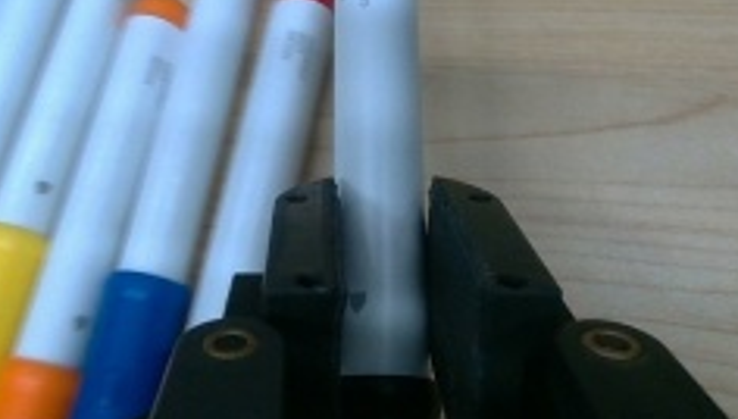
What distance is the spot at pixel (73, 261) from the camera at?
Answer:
13.3 centimeters
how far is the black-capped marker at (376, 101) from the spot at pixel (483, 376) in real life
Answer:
4.7 centimeters
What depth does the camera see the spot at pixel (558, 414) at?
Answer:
6.9 centimeters
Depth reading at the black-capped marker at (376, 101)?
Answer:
10.5 centimeters
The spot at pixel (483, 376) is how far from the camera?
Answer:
7.6 centimeters
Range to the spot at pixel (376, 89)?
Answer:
10.6 centimeters
